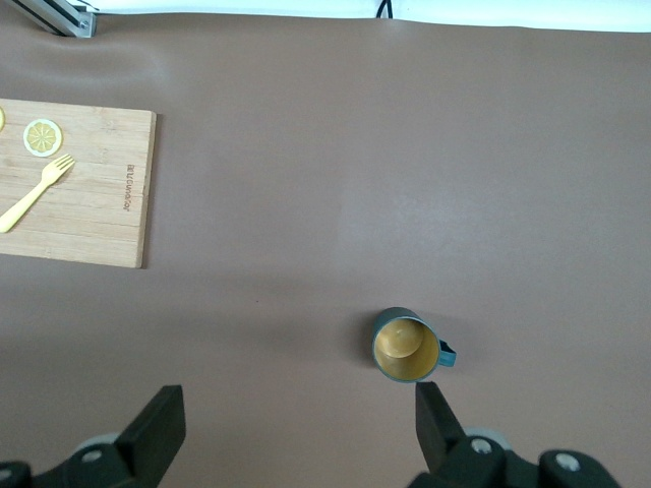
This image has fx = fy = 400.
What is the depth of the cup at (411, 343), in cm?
54.3
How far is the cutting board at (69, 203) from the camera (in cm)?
61.4
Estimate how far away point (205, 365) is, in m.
0.596
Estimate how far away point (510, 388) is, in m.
0.562
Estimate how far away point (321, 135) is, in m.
0.585
